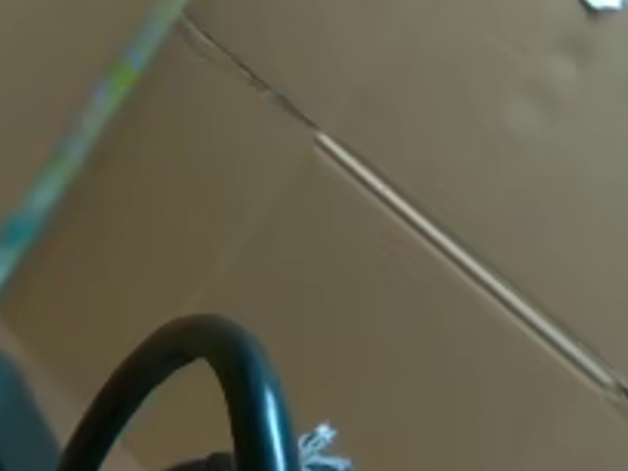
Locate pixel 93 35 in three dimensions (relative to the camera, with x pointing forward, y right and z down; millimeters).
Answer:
(1013, -228, -207)

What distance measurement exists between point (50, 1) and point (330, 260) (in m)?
0.383

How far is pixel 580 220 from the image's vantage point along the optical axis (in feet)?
3.073

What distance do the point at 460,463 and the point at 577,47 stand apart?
41.9 cm

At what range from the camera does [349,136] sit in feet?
3.372

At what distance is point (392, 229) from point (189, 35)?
1.034 ft

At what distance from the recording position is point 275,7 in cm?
104.7

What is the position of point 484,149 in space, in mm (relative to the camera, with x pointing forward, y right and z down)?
(969, 164, -85)

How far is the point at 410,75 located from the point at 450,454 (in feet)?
1.238

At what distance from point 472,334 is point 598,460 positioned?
0.528ft

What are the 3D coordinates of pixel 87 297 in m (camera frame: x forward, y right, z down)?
(1.192, -0.270, 0.071)

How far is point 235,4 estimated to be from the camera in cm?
106.6

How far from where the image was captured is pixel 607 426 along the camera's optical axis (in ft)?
3.100

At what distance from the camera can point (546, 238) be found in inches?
37.51

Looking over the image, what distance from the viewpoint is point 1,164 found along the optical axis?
3.465 ft

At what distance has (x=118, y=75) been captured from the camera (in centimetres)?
112.2

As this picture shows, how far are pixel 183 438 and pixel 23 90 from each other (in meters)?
0.438

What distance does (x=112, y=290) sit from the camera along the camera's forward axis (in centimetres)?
117.6
